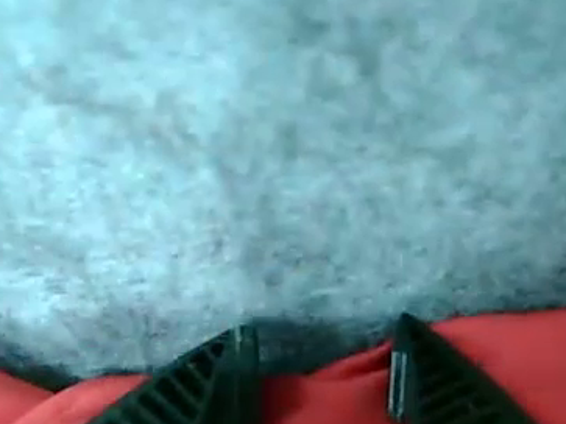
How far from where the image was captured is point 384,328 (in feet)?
0.421

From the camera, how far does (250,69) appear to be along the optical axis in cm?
9.9

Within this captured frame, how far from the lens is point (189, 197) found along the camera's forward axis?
11.4 cm

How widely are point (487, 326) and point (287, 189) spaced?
4.1 cm

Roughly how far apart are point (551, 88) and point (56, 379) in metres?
0.106

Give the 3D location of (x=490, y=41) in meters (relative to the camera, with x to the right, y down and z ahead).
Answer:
(0.027, -0.022, 0.094)

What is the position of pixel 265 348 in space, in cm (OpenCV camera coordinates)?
(-0.3, 2.6, 13.2)

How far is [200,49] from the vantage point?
0.320 feet

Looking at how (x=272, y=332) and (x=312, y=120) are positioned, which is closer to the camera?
(x=312, y=120)

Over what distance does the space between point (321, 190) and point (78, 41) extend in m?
0.042

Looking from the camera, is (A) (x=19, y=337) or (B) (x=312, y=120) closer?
(B) (x=312, y=120)

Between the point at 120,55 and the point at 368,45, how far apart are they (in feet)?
0.112

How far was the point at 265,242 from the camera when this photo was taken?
0.118 m

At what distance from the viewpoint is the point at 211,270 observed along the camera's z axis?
123 millimetres

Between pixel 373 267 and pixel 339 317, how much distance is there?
1.3cm

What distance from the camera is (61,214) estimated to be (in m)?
0.117

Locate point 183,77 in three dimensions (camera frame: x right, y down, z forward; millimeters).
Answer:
(-14, -19, 100)

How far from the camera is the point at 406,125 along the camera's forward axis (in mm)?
103

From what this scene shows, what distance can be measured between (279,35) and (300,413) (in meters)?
0.066

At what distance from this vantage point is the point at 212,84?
3.97 inches
